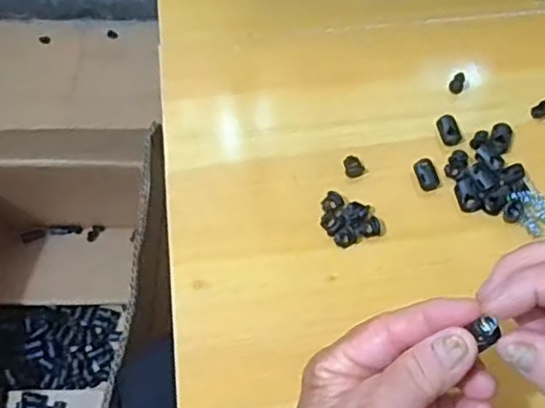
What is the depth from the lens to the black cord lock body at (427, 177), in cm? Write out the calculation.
Opposite edges: (420, 159), (433, 191)
Actual size across the line of sight ≈ 2.3 cm
Size in the image = √((433 - 420)² + (191 - 159)²) = 35 px
Focal length ≈ 650 px
Distance = focal length · actual size / size in the image = 650 · 2.3 / 35 = 42.7 cm
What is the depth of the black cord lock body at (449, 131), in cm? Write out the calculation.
Opposite edges: (443, 115), (455, 146)
Actual size across the line of sight ≈ 2.3 cm
Size in the image = √((455 - 443)² + (146 - 115)²) = 33 px
Distance = focal length · actual size / size in the image = 650 · 2.3 / 33 = 45.3 cm
